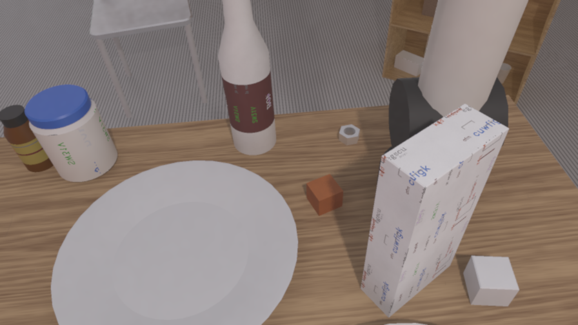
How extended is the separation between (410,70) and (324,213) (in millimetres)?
1938

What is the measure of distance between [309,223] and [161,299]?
0.179 meters

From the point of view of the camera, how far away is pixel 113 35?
5.964 ft

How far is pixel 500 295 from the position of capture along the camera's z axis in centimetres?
40.1

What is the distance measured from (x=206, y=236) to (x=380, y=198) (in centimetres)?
23.4

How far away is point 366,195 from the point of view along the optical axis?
521mm

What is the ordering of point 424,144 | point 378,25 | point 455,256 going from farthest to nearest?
point 378,25
point 455,256
point 424,144

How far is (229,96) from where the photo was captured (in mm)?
518

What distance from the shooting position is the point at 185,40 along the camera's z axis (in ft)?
8.680

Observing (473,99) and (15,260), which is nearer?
(473,99)

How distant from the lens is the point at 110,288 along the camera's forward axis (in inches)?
17.38

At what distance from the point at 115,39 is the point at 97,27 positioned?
39.6cm

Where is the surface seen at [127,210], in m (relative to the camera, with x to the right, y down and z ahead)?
(-0.192, 0.057, 0.507)

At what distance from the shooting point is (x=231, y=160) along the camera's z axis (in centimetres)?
57.4

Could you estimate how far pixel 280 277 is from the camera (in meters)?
0.428

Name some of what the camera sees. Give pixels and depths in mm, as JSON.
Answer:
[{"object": "plate", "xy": [178, 251], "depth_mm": 471}, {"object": "jar", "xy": [71, 132], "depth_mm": 497}, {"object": "box", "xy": [427, 204], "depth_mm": 296}, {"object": "block", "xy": [324, 194], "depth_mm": 489}]

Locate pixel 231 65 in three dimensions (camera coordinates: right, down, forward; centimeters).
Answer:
(-6.5, -11.0, 48.1)

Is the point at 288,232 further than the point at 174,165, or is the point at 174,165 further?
the point at 174,165
